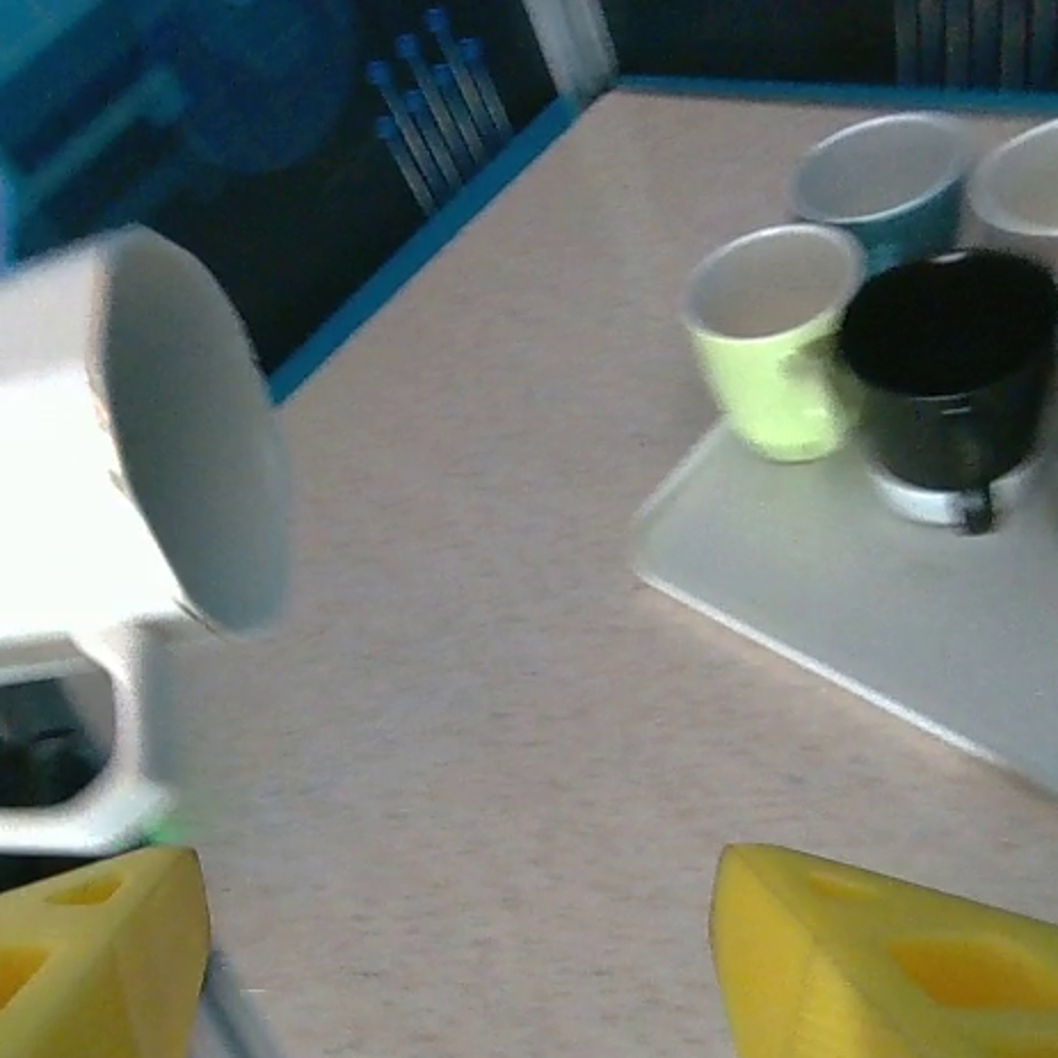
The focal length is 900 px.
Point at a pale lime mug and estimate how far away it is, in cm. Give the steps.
Pixel: (768, 295)
Edges: (766, 455), (777, 227)
Apparent size = sqrt((777 - 766)^2 + (455 - 227)^2) = 228 px
Actual size ≈ 11.5 cm
Distance = focal length * actual size / apparent size = 900 * 11.5 / 228 = 45.4 cm
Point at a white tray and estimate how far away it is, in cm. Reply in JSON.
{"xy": [1018, 652], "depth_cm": 38.0}
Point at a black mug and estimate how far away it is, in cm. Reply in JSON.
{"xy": [947, 337], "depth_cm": 40.4}
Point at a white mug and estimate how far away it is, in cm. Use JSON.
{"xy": [21, 478], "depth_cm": 14.9}
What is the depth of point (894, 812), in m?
0.37
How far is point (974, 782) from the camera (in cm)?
36.1
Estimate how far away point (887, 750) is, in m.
0.38
